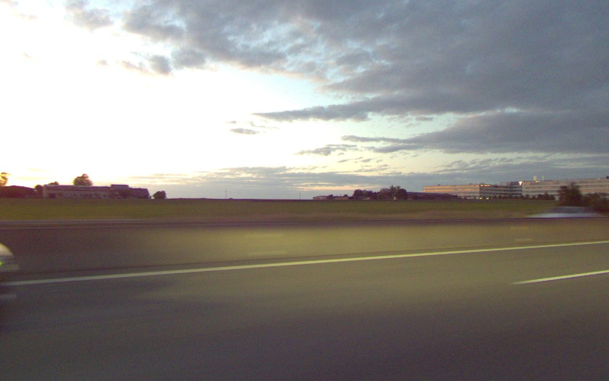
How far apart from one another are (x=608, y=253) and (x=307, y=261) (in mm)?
9840

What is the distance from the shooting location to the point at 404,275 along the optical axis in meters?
8.95

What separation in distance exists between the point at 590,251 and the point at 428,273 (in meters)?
8.15

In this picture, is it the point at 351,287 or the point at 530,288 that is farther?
the point at 530,288

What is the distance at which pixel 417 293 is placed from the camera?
24.2ft

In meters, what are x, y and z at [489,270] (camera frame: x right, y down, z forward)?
(3.86, 1.63, 10.05)

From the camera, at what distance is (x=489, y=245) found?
1575 cm

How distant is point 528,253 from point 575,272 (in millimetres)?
3361

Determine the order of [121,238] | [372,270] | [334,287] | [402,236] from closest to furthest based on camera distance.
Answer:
1. [334,287]
2. [121,238]
3. [372,270]
4. [402,236]

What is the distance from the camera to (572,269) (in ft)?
35.4

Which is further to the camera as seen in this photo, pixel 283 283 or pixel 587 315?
pixel 283 283

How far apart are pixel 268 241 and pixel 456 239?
6.89 metres

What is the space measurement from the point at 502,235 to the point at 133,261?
12654 mm

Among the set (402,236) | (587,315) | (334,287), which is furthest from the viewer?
(402,236)

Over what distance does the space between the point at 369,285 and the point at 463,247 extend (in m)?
7.77

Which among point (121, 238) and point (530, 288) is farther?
point (121, 238)

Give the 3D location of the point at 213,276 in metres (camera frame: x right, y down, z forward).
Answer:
(-1.69, 1.52, 8.16)

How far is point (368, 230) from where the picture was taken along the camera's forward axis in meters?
12.9

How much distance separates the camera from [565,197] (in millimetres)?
68279

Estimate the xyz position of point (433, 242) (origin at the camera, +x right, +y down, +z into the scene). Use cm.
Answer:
(386, 151, 1427)

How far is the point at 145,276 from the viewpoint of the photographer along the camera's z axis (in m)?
7.82

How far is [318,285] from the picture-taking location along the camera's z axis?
7.71m

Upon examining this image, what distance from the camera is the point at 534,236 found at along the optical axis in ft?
57.1
